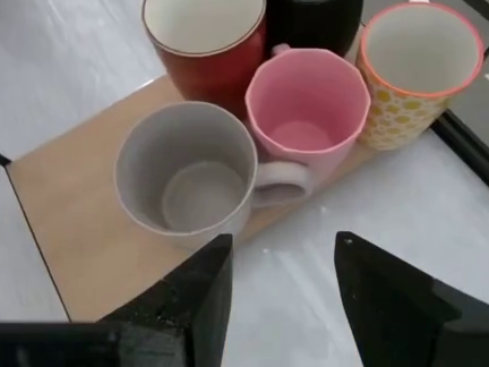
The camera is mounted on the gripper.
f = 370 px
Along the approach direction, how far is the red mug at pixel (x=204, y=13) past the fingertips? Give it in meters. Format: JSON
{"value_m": 0.19}
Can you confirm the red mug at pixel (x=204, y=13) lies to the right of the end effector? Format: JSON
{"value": false}
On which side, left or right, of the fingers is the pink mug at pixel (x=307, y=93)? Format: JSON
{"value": "right"}
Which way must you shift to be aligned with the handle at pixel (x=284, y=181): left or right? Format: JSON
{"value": "right"}
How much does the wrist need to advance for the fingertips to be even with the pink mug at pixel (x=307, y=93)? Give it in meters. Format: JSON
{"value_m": 0.22}
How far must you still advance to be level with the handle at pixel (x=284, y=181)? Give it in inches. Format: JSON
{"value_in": 6}
